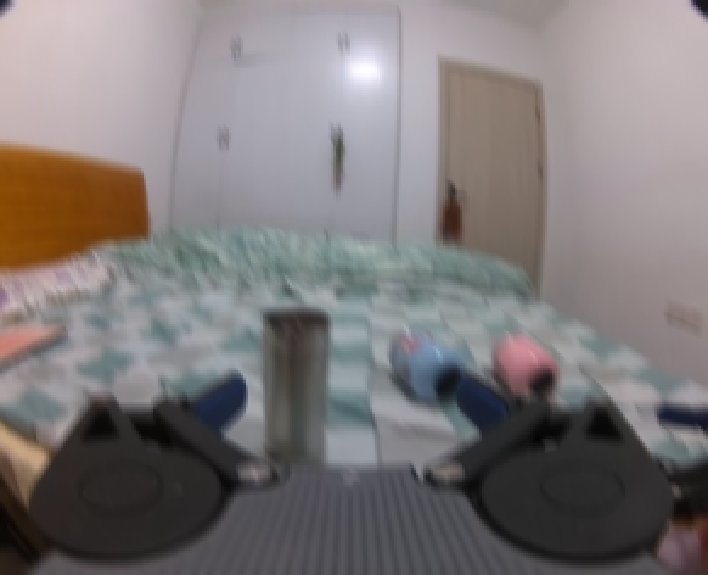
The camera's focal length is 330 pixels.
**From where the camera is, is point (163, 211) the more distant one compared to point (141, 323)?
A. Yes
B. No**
A

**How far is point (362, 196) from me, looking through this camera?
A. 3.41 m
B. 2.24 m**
B

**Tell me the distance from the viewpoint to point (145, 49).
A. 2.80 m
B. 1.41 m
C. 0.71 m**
B

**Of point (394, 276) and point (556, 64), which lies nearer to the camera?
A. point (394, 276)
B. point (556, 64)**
A

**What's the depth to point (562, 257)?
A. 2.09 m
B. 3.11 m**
A

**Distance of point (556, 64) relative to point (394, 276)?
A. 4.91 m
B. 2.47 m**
B

